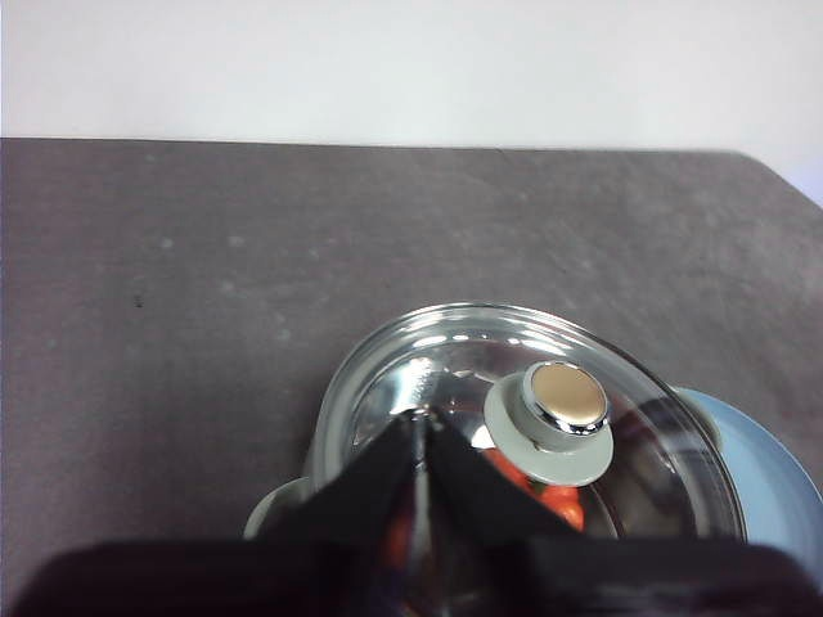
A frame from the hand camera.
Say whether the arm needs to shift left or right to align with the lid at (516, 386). right
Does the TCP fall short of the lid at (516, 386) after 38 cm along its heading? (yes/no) no
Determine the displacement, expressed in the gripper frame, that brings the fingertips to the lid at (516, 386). right: 5.0 cm, down: 7.3 cm, forward: 15.6 cm
